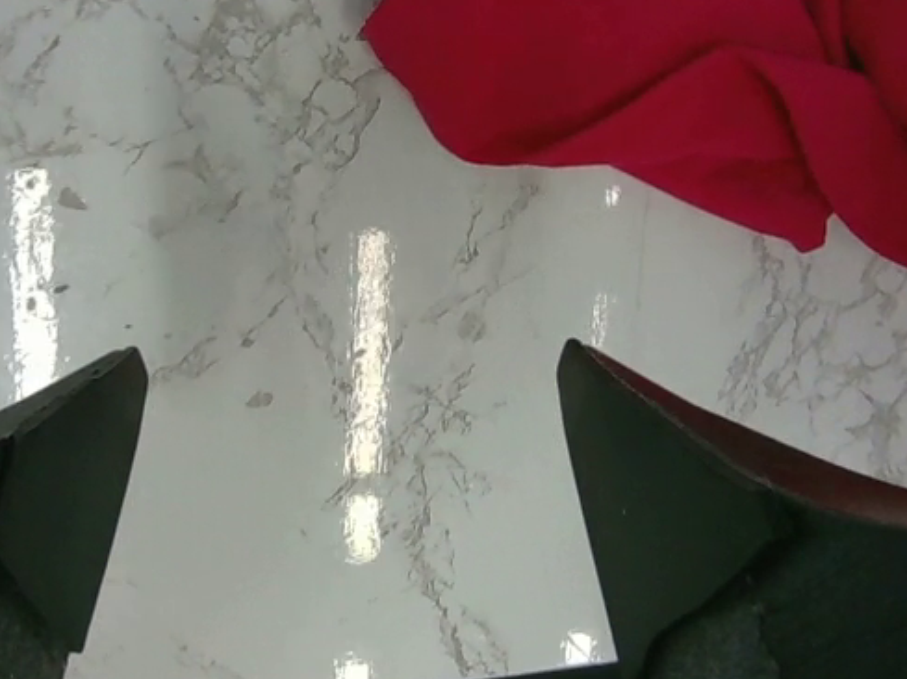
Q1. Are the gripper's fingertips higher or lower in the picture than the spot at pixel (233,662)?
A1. higher

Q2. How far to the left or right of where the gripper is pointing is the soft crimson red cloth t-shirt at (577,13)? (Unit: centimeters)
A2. 8.8 centimeters right

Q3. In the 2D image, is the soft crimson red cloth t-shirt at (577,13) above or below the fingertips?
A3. above

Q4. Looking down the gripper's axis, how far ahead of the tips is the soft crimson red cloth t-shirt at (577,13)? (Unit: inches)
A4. 6.9 inches

